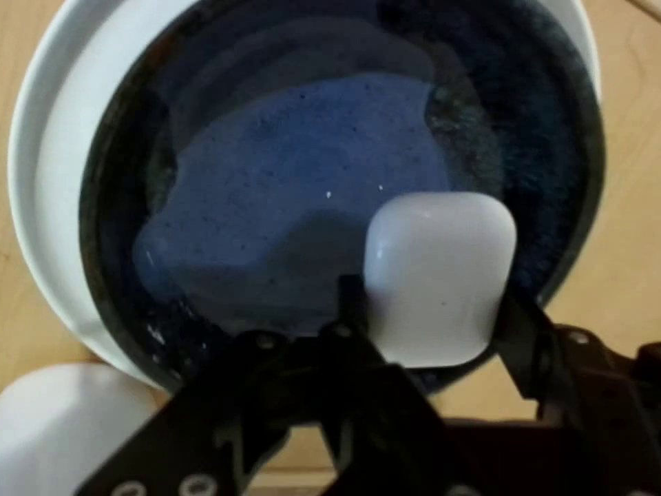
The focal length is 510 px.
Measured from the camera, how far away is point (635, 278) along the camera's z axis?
358 mm

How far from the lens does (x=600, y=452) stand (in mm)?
78

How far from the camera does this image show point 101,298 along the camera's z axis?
0.606 ft

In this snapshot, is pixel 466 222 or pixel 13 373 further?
pixel 13 373

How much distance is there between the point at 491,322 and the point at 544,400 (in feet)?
0.12

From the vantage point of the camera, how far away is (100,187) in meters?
0.17

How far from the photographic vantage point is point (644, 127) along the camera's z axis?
273 mm

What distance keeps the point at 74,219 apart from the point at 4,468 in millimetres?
107

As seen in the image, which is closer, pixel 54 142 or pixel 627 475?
pixel 627 475

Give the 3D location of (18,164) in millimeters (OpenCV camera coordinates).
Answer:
(-112, -30, 185)

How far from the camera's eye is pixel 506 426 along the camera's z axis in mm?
96

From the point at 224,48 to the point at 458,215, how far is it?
0.10m

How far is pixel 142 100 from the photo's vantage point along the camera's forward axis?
0.547 ft

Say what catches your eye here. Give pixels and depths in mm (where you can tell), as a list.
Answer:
- white plate (56, 182): 198 mm
- dark blue bowl (310, 145)

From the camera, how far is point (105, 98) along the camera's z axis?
183mm

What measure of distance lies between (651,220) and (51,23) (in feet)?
1.13

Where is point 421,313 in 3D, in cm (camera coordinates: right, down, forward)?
(2.8, 2.0, 15.7)

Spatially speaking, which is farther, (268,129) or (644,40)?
(644,40)
